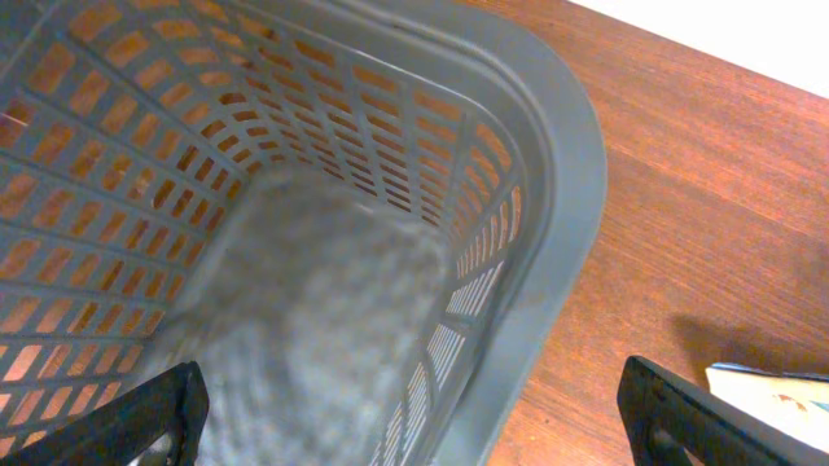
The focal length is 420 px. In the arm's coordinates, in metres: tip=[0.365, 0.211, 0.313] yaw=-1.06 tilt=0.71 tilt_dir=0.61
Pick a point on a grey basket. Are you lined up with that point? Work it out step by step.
Grey basket: pixel (171, 96)
Spot straight below the gripper: (443, 351)
Offset right in the picture ≈ -0.193 m
Offset up in the picture ≈ 0.181 m
Picture right, in the arm's axes = (cos(yaw), sin(yaw)) = (cos(-1.06), sin(-1.06)) = (0.489, -0.872)
Picture up, in the arm's axes = (-sin(yaw), cos(yaw)) = (0.872, 0.489)
Move = offset right · picture right + offset up · picture up = -0.193 · (0.489, -0.872) + 0.181 · (0.872, 0.489) = (0.063, 0.257) m
New position = tip + move = (0.365, 0.211) + (0.063, 0.257) = (0.428, 0.468) m
Distance to move = √(0.063² + 0.257²) = 0.265 m
Lined up (within 0.02 m)? 0.265 ≥ 0.02, so no
